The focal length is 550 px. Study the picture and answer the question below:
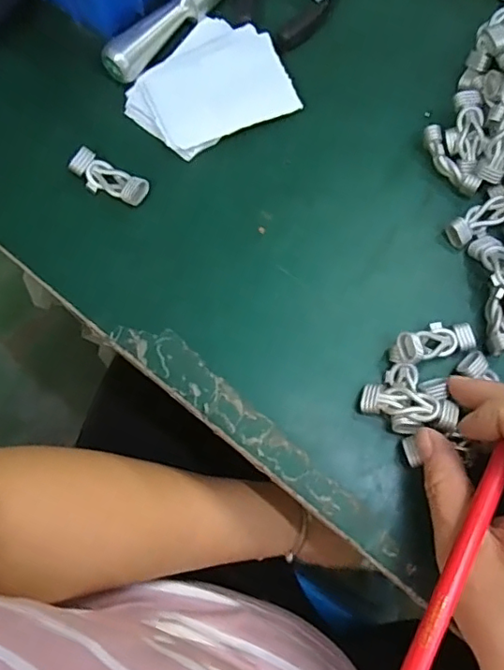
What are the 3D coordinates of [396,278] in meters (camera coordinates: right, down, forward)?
(0.079, -0.031, 0.298)

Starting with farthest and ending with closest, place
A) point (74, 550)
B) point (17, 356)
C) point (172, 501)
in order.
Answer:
1. point (17, 356)
2. point (172, 501)
3. point (74, 550)

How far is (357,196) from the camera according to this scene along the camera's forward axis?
0.311 meters

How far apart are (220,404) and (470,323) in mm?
139

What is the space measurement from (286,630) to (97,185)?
0.932 ft

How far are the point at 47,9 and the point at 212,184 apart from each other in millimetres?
153

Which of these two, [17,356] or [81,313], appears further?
[17,356]

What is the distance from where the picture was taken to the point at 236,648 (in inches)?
11.91

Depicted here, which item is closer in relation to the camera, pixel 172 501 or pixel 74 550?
pixel 74 550

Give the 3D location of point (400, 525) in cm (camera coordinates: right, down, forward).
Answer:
(7.2, 9.3, 26.5)

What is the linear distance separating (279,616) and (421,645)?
0.156 m

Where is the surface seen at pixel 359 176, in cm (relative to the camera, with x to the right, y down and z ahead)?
(6.1, -9.1, 31.3)

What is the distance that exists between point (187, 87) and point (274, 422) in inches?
7.81

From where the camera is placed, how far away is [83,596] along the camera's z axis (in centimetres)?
28.3

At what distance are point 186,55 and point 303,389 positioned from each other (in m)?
0.209

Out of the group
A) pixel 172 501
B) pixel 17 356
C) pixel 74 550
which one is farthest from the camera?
pixel 17 356

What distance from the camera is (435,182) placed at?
313mm

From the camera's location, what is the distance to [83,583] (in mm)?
280

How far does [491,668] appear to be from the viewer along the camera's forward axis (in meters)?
0.212

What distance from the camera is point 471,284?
29.7cm

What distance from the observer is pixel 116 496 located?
289 millimetres

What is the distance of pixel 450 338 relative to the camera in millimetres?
282

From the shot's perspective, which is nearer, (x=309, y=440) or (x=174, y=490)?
(x=309, y=440)
